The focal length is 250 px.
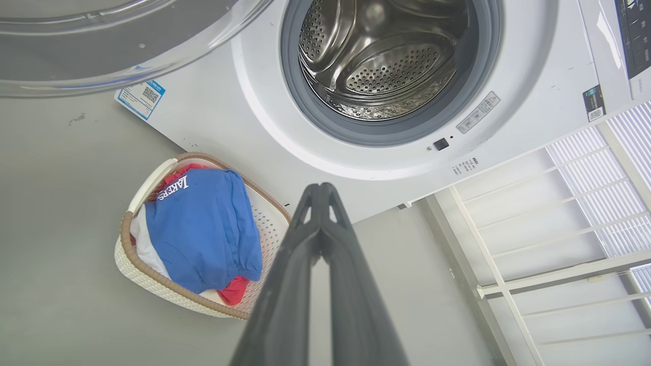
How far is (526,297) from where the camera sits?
1705mm

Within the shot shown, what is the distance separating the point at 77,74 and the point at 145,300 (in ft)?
1.310

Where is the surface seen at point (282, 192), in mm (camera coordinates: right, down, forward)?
(-104, 43, 637)

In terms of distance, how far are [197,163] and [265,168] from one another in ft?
0.505

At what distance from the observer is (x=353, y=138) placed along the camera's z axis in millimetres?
519

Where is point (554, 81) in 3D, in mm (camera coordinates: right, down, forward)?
(364, -148, 374)

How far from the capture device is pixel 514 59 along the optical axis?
0.375 metres

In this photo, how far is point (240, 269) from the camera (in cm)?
50.7

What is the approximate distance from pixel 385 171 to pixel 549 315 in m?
1.994

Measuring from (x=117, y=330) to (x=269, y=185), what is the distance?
15.14 inches

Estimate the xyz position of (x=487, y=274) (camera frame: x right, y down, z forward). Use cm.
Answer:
(125.9, 75.6, 186.0)

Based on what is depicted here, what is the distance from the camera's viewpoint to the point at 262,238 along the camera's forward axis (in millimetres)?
603

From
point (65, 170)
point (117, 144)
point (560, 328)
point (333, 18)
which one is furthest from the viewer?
point (560, 328)

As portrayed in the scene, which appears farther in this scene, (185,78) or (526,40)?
(185,78)

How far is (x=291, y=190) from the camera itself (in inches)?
24.75

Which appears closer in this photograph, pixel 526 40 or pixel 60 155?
pixel 526 40

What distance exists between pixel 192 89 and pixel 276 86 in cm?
16.2

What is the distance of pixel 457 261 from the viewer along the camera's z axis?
5.899ft

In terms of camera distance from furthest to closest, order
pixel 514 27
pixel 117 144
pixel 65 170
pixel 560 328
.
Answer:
pixel 560 328
pixel 117 144
pixel 65 170
pixel 514 27

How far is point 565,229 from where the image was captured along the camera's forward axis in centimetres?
159.2

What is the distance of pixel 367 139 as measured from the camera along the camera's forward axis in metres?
0.517

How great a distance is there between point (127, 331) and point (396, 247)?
3.535 feet

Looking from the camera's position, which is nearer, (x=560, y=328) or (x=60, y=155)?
(x=60, y=155)
